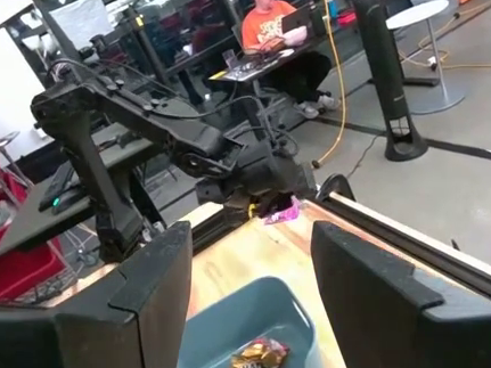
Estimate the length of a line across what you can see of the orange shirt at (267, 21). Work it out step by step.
Actual size ≈ 46.4 cm
Endpoints: (243, 35), (294, 8)
Size in pixels = √((294 − 243)² + (35 − 8)²) = 58 px
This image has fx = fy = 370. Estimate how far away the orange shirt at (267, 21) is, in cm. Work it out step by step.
Depth = focal length × actual size / size in pixels = 370 × 46.4 / 58 = 296.0 cm
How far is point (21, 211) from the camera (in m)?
1.410
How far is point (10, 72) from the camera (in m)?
2.740
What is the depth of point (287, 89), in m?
3.425
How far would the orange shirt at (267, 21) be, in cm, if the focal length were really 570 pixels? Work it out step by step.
Depth = focal length × actual size / size in pixels = 570 × 46.4 / 58 = 456.0 cm
